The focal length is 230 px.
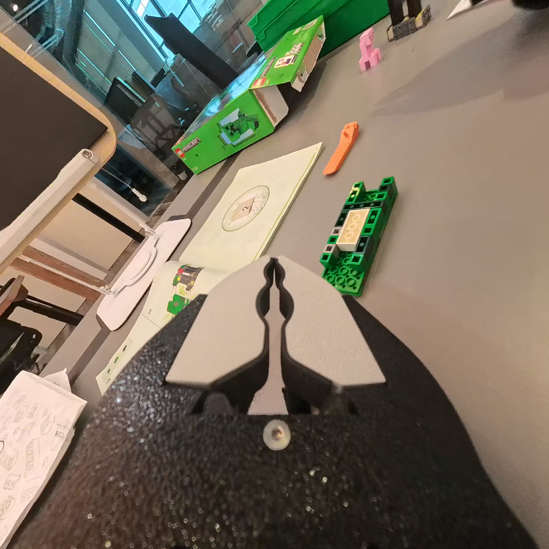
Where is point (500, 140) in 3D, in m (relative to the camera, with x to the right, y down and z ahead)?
(0.156, -0.093, 0.159)

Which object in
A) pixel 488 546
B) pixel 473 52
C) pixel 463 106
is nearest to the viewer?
pixel 488 546

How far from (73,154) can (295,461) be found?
1.528 feet

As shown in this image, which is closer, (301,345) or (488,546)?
(488,546)

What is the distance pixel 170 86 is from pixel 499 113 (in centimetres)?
425.1

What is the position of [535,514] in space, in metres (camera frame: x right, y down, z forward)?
(0.089, 0.082, 0.078)

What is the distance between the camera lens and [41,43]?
11.868 ft

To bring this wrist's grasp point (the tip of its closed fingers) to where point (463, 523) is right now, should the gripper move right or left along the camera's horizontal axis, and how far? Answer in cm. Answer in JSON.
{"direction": "right", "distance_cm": 3.2}

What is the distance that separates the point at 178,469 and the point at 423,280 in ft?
0.488

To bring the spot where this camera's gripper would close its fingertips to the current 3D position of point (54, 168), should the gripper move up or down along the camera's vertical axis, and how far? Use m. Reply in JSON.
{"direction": "up", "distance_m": 0.140}

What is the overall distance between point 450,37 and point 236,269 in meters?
0.356

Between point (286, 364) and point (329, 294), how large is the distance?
38mm

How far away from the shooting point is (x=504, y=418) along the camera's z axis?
93 millimetres

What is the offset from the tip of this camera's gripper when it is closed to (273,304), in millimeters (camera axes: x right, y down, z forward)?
(-1, 34, 55)

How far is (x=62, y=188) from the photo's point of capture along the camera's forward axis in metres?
0.322

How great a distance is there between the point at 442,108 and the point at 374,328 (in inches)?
9.49

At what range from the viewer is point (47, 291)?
2.865 metres

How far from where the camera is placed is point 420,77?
0.253m

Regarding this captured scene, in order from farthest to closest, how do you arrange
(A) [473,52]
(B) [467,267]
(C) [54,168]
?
(C) [54,168] → (A) [473,52] → (B) [467,267]

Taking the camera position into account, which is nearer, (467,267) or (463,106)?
(467,267)

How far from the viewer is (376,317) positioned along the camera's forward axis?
0.472 feet

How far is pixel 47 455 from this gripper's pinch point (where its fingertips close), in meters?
0.300

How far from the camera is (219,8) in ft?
10.257

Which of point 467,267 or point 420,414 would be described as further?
point 467,267

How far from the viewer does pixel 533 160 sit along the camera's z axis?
0.458 feet

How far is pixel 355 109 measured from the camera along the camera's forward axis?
29.7 cm

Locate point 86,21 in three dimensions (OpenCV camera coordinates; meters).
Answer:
(-3.224, -4.340, 3.944)
